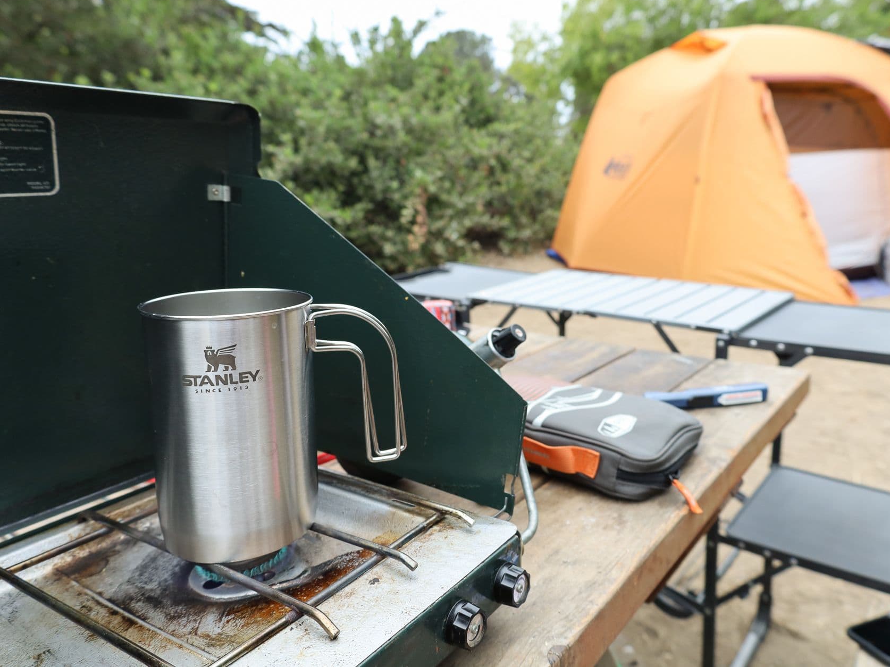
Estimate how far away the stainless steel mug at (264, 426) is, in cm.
63.2
